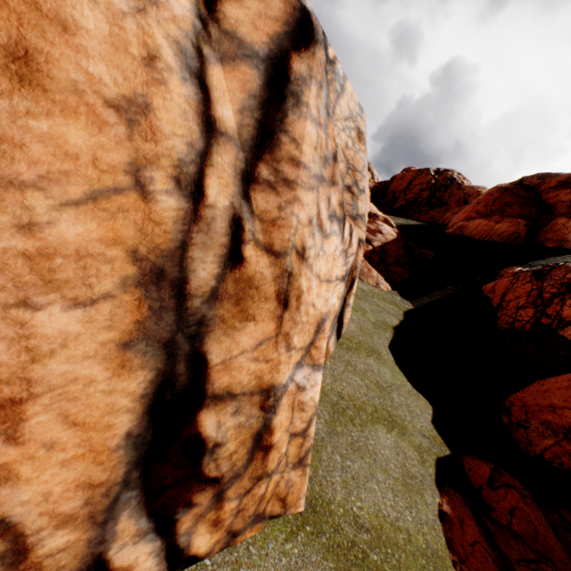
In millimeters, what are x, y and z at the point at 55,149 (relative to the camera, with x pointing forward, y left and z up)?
(2197, 1768, 1047)

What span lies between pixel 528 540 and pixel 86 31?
1173cm

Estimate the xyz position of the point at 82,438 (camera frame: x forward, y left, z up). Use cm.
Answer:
(275, 196, -147)

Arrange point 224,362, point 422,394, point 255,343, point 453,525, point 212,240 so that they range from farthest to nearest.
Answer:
1. point 422,394
2. point 453,525
3. point 255,343
4. point 224,362
5. point 212,240

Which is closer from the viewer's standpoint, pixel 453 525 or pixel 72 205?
pixel 72 205

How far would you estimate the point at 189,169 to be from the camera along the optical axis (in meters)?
2.88

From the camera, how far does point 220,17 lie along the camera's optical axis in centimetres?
304

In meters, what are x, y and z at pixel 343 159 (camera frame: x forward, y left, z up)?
(6.56, -1.34, 2.90)

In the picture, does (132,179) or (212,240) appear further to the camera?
(212,240)

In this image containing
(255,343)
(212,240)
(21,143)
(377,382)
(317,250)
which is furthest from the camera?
(377,382)

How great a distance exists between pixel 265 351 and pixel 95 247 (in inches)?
93.9

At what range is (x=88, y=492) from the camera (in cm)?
289

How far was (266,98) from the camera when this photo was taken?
3.43 m

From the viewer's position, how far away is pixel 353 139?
23.0ft

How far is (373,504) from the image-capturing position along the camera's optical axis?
597cm

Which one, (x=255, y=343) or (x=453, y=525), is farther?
(x=453, y=525)

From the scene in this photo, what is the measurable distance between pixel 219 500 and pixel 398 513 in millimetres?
4375

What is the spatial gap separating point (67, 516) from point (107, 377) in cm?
144

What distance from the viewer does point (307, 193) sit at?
159 inches

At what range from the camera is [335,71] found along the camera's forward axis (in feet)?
21.5

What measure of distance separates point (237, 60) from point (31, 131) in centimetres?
222

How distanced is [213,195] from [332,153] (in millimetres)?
2236

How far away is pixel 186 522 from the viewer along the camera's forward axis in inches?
147
